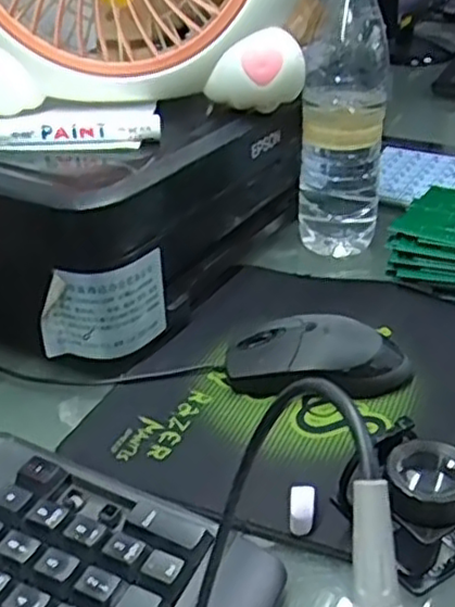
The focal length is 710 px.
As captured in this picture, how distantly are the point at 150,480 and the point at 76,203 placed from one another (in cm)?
15.6

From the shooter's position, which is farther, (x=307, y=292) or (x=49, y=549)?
(x=307, y=292)

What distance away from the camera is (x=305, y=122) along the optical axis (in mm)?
551

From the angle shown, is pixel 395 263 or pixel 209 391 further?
pixel 395 263

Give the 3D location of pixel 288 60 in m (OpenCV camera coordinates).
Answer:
(0.042, -0.168, 0.493)

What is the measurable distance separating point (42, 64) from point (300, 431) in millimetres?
292

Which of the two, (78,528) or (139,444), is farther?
(139,444)

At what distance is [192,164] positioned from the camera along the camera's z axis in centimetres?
45.6

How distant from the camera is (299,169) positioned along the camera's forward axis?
57.4 centimetres

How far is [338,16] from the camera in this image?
0.528 m

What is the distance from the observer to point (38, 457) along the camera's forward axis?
33.8cm

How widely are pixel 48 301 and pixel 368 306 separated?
221 mm

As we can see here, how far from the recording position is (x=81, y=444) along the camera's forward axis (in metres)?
0.399

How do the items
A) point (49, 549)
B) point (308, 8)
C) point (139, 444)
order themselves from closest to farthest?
point (49, 549), point (139, 444), point (308, 8)

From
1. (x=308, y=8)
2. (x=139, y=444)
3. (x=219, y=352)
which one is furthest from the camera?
(x=308, y=8)

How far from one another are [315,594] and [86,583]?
0.101 metres

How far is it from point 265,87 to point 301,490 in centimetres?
28.6

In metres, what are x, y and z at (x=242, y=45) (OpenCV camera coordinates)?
(0.011, -0.175, 0.487)

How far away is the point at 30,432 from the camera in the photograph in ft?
1.600

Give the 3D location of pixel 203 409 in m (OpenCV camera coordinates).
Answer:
(-0.014, 0.064, 0.422)

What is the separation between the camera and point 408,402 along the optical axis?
0.425 m

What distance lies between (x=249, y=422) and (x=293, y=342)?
5.6cm

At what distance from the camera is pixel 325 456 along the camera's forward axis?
1.240 ft
